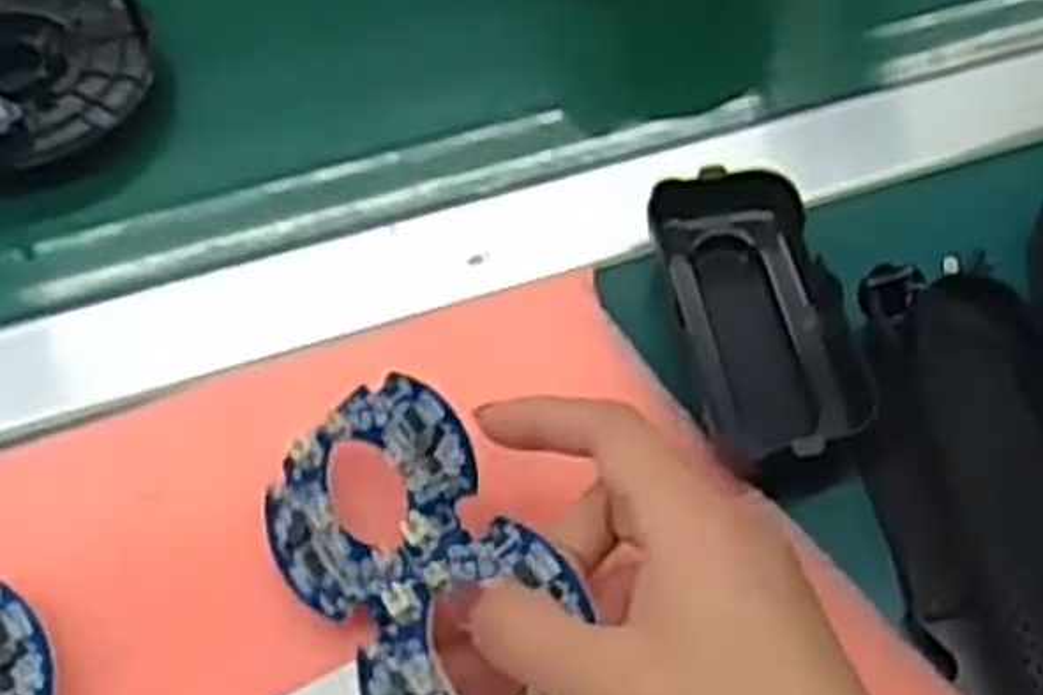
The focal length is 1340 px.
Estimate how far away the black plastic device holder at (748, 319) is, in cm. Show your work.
Endpoints: (717, 166), (805, 460)
Actual size ~ 9.9 cm
Size in the image = sqrt((805 - 717)**2 + (460 - 166)**2) = 307 px
Depth = focal length * actual size / size in the image = 1340 * 9.9 / 307 = 43.2 cm
